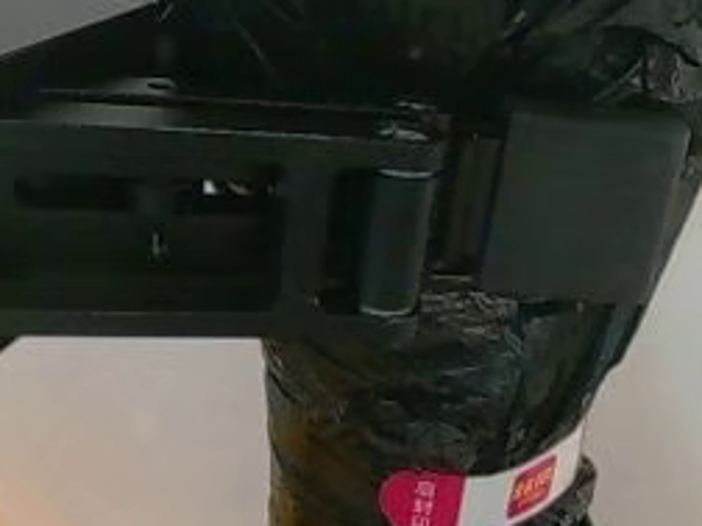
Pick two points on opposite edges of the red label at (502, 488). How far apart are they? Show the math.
Physical size: about 2.7 cm
Opposite edges: (385, 518), (576, 470)
Size in pixels = sqrt((576 - 385)^2 + (518 - 470)^2) = 197 px
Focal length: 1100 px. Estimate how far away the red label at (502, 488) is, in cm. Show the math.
Distance from the camera = focal length * physical size / size in pixels = 1100 * 2.7 / 197 = 15.1 cm
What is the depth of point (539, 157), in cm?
11.3
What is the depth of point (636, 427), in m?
0.22
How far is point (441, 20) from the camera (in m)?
0.11
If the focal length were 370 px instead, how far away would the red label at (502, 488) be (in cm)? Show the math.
Distance from the camera = focal length * physical size / size in pixels = 370 * 2.7 / 197 = 5.1 cm
